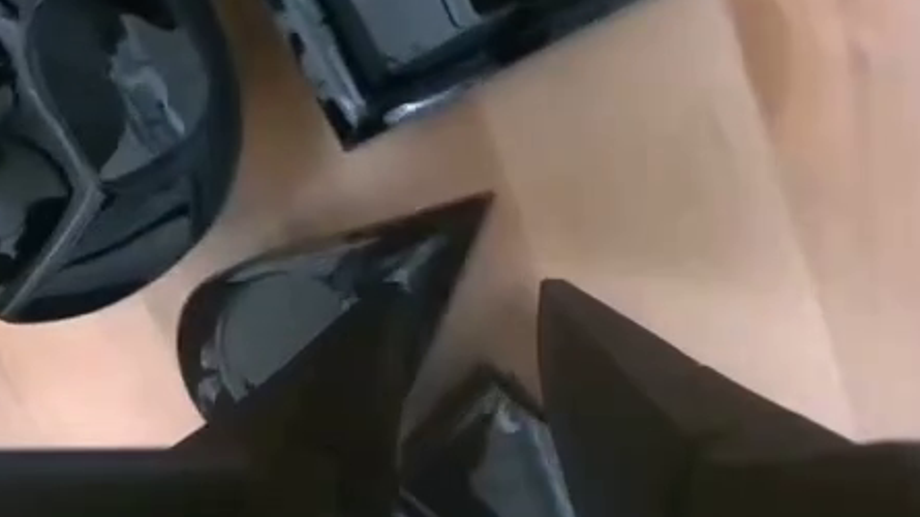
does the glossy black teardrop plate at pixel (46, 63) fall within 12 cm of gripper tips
yes
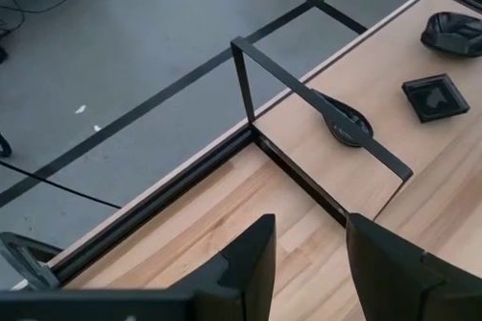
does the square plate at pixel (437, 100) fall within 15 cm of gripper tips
no
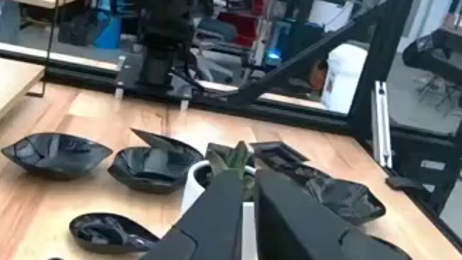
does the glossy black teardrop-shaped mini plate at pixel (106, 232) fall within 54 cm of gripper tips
yes
